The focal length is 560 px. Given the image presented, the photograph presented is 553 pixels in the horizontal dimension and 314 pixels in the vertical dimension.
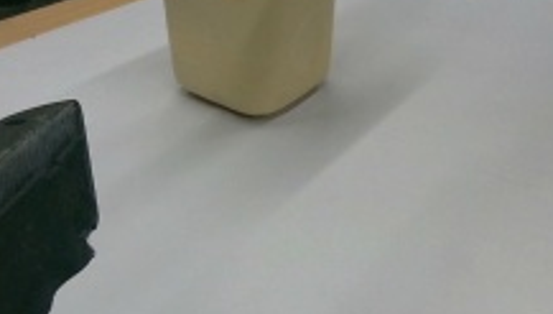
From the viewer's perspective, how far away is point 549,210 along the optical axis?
0.267 meters

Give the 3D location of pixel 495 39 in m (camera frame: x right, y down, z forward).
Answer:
(0.174, -0.093, 0.426)

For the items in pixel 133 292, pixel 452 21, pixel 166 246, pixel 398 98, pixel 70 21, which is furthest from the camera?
pixel 70 21

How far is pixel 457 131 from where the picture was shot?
1.061 feet

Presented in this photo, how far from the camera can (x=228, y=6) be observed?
294mm

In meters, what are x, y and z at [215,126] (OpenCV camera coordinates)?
(-0.035, -0.018, 0.329)

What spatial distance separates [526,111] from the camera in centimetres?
34.3

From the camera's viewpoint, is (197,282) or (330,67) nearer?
(197,282)

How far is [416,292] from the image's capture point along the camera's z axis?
227 millimetres

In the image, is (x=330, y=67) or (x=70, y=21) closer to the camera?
(x=330, y=67)

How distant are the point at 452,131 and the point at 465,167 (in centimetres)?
3.5

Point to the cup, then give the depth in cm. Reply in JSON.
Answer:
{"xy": [245, 1], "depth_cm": 28.7}

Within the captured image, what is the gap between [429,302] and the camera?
8.77 inches

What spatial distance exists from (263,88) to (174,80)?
8.4 centimetres

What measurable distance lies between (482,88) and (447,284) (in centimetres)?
18.1

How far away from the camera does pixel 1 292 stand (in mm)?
67

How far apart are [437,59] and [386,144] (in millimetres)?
122

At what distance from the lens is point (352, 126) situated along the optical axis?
1.079 feet
